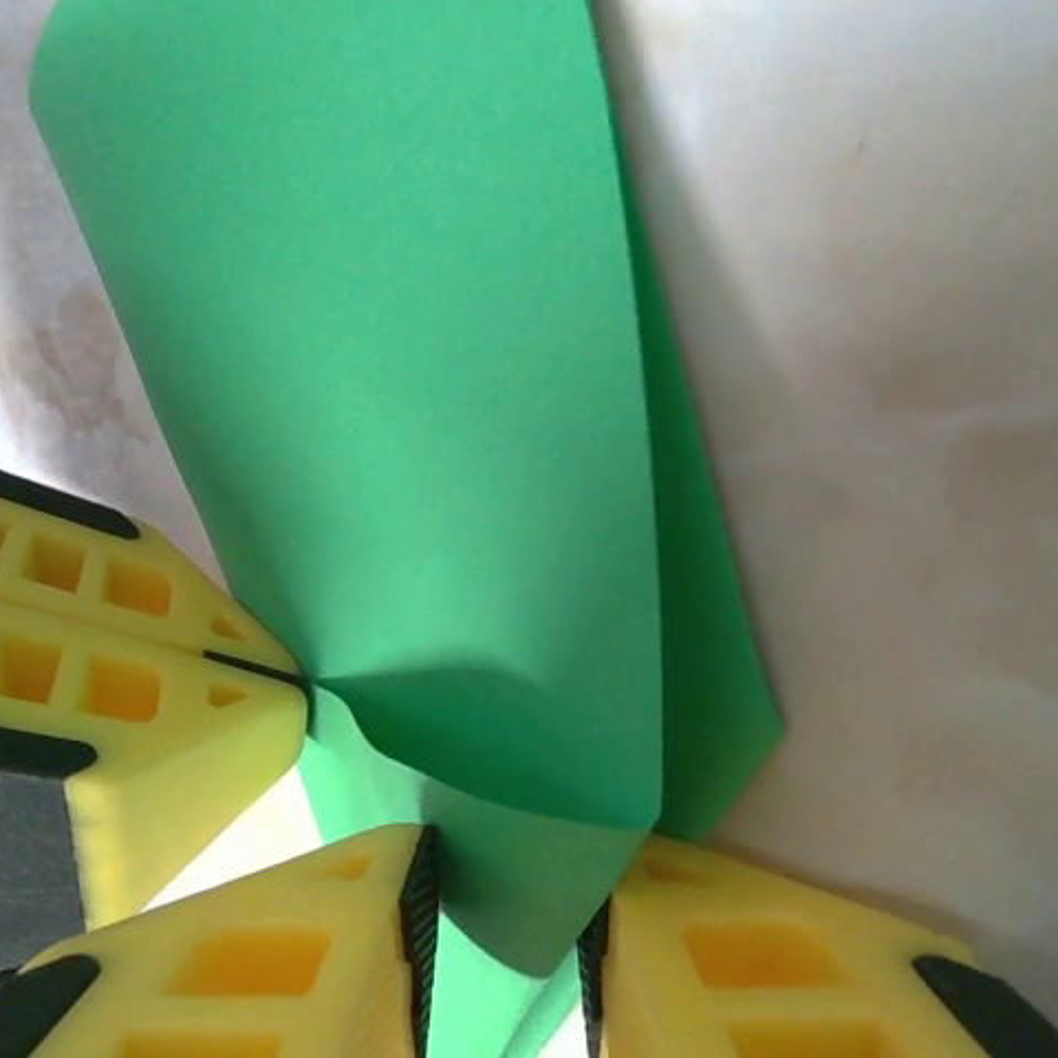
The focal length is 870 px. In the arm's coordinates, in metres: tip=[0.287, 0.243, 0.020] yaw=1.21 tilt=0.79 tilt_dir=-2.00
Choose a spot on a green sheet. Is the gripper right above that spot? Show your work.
Green sheet: pixel (349, 208)
Spot straight below the gripper: (517, 859)
Gap right in the picture ≈ -0.030 m
Gap up in the picture ≈ 0.066 m
Picture right, in the arm's axes = (cos(yaw), sin(yaw)) = (cos(1.21), sin(1.21)) = (0.353, 0.936)
Picture up, in the arm's axes = (-sin(yaw), cos(yaw)) = (-0.936, 0.353)
Move = gap right × picture right + gap up × picture up = -0.030 × (0.353, 0.936) + 0.066 × (-0.936, 0.353) = (-0.072, -0.005) m
Target = tip + move = (0.287, 0.243) + (-0.072, -0.005) = (0.215, 0.238) m
Length of the move = √((-0.072)² + (-0.005)²) = 0.072 m
Lined up (within 0.02 m)? 0.072 ≥ 0.02, so no
